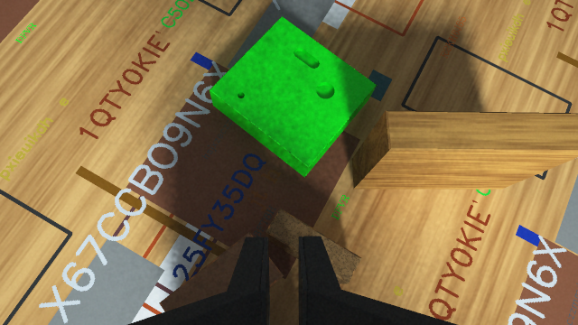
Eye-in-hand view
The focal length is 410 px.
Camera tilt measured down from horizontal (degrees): 72
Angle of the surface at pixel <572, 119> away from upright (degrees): 90
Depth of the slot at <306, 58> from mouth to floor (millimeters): 3
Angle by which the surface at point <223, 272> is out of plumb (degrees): 90
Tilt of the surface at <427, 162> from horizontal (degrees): 90
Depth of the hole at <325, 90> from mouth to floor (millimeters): 4
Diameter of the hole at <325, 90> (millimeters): 11
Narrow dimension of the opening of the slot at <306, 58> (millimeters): 7
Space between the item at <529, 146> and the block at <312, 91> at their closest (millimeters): 16
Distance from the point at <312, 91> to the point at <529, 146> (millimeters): 120
